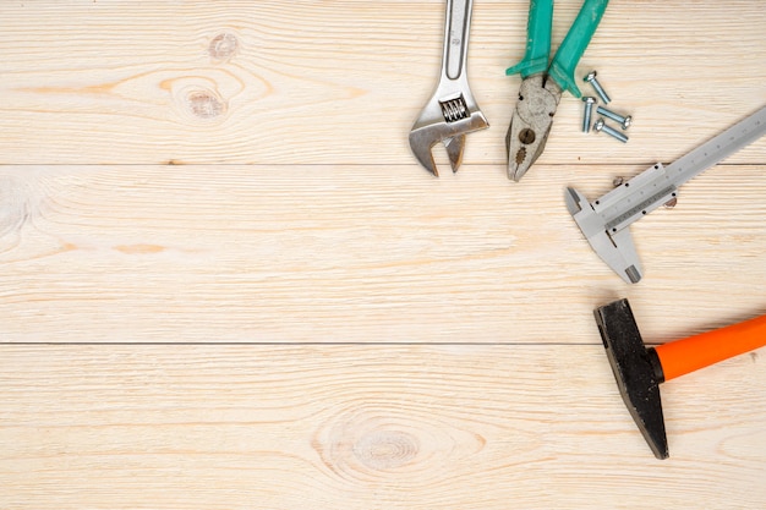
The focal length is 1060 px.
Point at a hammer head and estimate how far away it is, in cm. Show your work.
Location: (634, 372)
Edges: (611, 303), (665, 458)
Span in the image = √((665 - 611)² + (458 - 303)²) = 164 px
Actual span ≈ 10.6 cm
Distance from the camera = focal length · actual span / span in the image = 1060 · 10.6 / 164 = 68.5 cm
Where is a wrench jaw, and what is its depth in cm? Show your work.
Location: (443, 135)
Edges: (412, 151), (483, 114)
Span in the image = √((483 - 412)² + (151 - 114)²) = 80 px
Actual span ≈ 5.4 cm
Distance from the camera = focal length · actual span / span in the image = 1060 · 5.4 / 80 = 71.5 cm
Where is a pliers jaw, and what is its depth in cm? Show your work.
Location: (530, 124)
Edges: (514, 180), (545, 75)
Span in the image = √((545 - 514)² + (180 - 75)²) = 109 px
Actual span ≈ 7.3 cm
Distance from the camera = focal length · actual span / span in the image = 1060 · 7.3 / 109 = 71.0 cm
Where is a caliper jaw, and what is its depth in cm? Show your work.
Location: (605, 239)
Edges: (567, 188), (640, 279)
Span in the image = √((640 - 567)² + (279 - 188)²) = 117 px
Actual span ≈ 7.8 cm
Distance from the camera = focal length · actual span / span in the image = 1060 · 7.8 / 117 = 70.7 cm
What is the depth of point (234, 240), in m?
0.720
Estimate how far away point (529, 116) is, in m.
0.698
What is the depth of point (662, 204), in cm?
70.7
